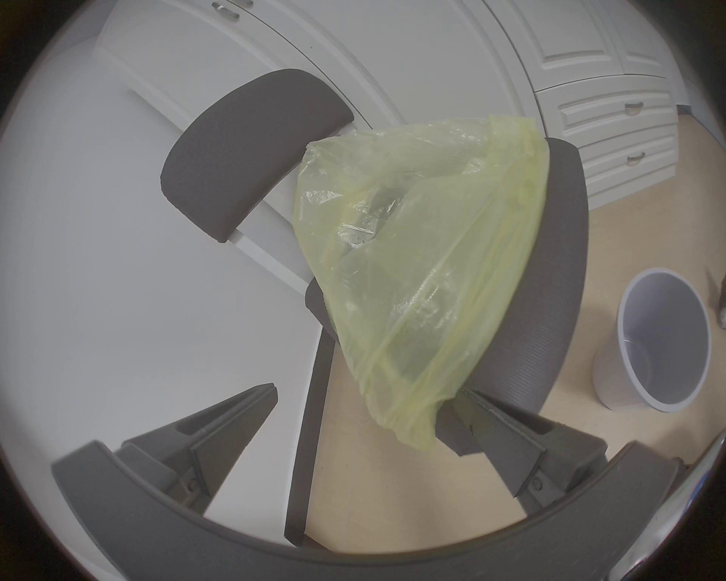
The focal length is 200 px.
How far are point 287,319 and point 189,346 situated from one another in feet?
1.246

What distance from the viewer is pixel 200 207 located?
0.244 meters

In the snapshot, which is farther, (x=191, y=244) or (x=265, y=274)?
(x=265, y=274)

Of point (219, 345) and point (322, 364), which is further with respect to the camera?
point (322, 364)

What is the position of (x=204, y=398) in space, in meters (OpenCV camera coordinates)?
(-0.457, 0.311, 0.425)

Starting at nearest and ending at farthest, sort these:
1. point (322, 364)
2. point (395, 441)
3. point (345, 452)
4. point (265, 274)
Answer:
point (395, 441), point (345, 452), point (265, 274), point (322, 364)

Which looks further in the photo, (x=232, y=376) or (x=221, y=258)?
(x=221, y=258)

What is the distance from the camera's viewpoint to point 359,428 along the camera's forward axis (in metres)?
0.589

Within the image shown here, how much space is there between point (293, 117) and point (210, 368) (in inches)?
26.57

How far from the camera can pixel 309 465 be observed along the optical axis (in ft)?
1.879

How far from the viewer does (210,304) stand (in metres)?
0.532

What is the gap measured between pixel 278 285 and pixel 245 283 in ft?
0.450

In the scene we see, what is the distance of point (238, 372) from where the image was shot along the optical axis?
0.539 metres

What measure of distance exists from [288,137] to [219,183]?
0.147 m

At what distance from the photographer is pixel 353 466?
0.511m

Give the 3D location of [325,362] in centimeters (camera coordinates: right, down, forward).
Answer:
(-16.6, 31.8, 84.1)

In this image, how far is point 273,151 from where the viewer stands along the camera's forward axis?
0.927ft

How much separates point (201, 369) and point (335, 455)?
53.5 cm

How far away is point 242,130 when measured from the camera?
0.246 meters

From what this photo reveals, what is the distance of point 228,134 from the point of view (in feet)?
0.777

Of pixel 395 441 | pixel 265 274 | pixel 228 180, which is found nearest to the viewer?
pixel 228 180

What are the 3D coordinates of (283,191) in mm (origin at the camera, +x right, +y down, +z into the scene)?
(-242, -305, 535)

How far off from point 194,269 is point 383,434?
2.619 feet
